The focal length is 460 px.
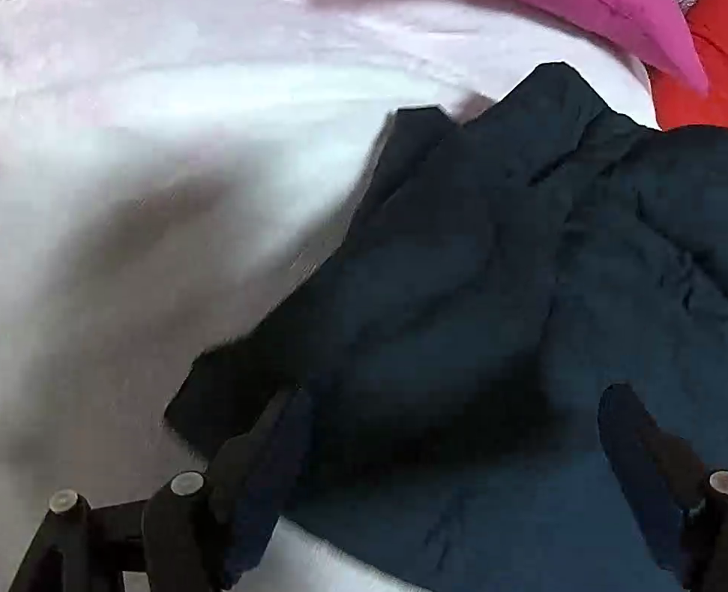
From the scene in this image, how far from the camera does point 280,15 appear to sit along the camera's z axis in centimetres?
29.4

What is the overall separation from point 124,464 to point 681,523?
16.8cm

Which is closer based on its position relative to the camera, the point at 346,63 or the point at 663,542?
the point at 663,542

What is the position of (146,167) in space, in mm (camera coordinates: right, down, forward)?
(-109, -60, 204)

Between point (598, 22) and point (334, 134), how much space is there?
344mm

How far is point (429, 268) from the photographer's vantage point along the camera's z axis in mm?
158

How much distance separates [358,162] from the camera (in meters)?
0.24

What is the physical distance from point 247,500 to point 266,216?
0.15 m

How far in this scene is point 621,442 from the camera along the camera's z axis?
0.286 feet

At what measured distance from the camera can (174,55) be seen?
0.781 feet

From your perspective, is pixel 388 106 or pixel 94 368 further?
pixel 388 106

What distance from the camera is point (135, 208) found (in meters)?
0.19

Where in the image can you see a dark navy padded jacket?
(573, 280)

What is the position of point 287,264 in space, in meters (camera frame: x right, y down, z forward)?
(-0.034, -0.014, 0.203)

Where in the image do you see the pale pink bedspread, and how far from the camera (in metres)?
(78, 145), 0.197 metres

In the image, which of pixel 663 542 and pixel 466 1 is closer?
pixel 663 542

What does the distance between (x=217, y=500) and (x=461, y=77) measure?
1.167ft

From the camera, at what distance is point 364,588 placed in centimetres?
14.9

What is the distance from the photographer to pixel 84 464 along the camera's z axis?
0.14 m
